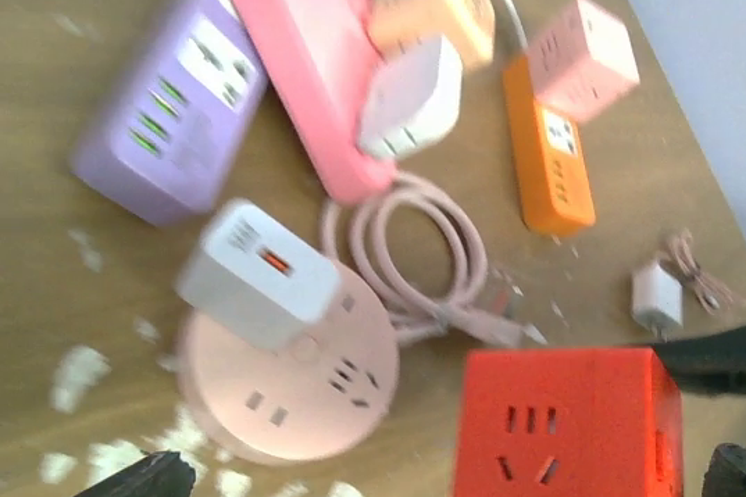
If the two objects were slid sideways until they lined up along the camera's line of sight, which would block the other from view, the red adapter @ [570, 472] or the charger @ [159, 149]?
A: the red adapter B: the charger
A
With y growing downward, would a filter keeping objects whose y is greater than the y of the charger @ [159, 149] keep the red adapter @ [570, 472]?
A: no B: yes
B
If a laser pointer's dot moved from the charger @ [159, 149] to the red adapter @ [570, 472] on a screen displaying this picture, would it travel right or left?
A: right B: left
A
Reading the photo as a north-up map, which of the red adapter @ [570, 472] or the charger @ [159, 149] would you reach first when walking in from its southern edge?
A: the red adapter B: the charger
A
